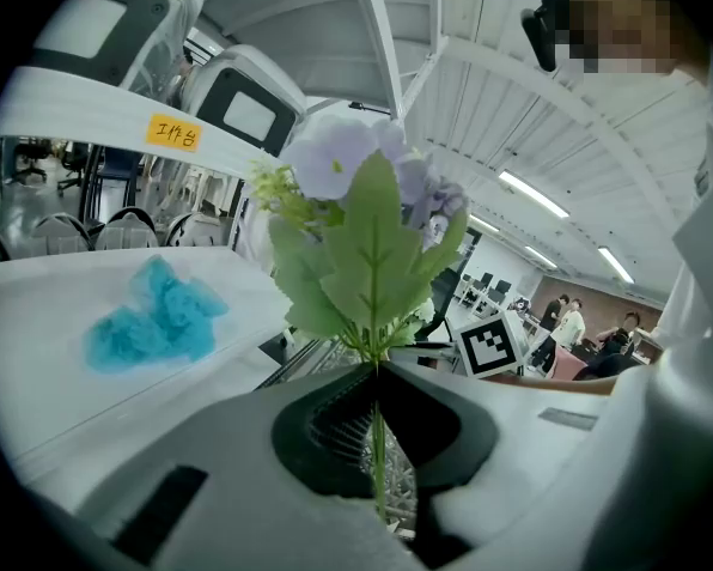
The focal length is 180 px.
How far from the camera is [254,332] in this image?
1.562 feet

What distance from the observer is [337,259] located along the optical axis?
9.5cm

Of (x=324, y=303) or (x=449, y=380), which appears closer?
(x=449, y=380)

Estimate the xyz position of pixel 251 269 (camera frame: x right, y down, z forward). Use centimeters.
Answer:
(-49.2, -6.9, 79.2)

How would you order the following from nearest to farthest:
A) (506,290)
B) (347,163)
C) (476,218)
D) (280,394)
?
1. (280,394)
2. (347,163)
3. (506,290)
4. (476,218)

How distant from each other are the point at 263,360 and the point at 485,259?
181.42 inches

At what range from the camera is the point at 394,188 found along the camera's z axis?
0.08m

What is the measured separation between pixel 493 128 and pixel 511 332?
281.6 centimetres

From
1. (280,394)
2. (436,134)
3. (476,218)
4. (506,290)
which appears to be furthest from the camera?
(476,218)

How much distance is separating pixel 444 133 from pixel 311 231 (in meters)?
3.33

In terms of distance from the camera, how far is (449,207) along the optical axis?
0.10 m

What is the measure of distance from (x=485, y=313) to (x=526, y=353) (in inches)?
169.88

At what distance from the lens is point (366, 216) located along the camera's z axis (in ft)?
0.28

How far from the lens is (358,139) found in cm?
8.8

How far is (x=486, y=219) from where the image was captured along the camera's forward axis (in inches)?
135.49

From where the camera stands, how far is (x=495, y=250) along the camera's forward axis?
11.667 ft

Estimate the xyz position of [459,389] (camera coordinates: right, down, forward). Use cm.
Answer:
(4.4, 4.6, 6.5)

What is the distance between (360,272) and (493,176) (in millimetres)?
3699

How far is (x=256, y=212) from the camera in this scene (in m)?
0.86

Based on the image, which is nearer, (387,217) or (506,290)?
(387,217)

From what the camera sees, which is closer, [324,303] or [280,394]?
[280,394]

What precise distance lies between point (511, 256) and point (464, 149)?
280.9 centimetres

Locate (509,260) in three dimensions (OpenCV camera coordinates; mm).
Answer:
(3623, -571, 3451)
